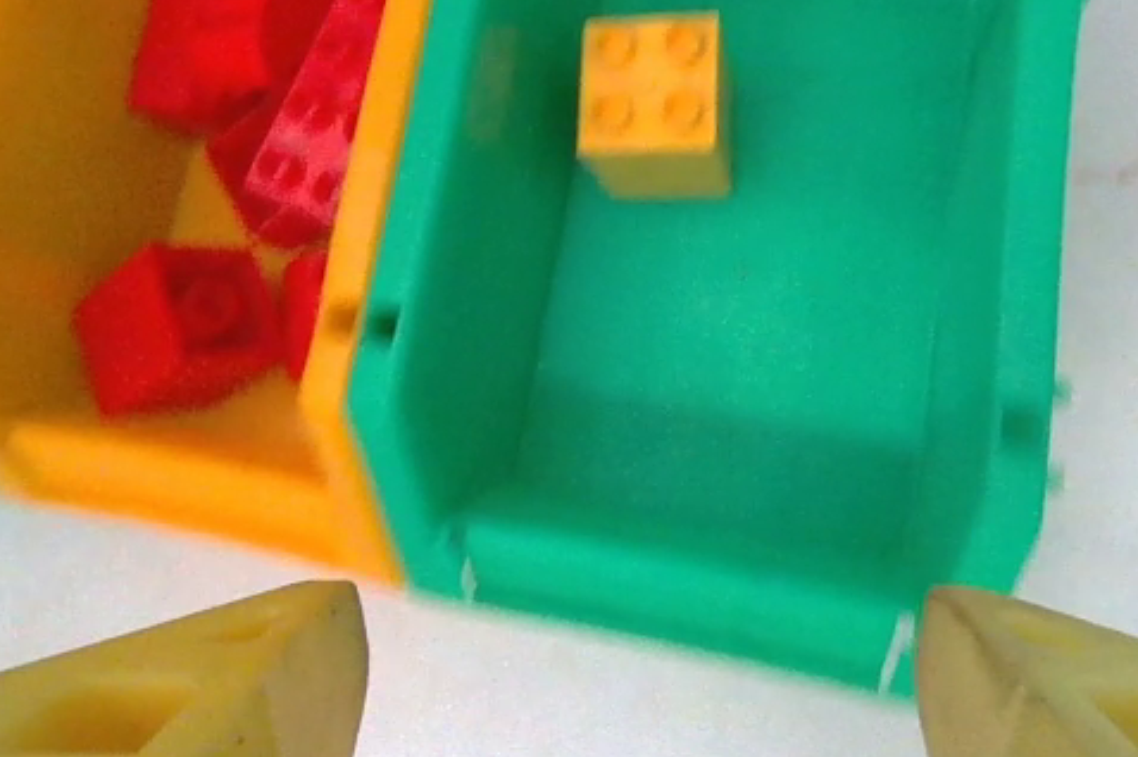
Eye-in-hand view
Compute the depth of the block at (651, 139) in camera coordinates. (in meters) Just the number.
0.209
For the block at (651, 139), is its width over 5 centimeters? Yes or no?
No
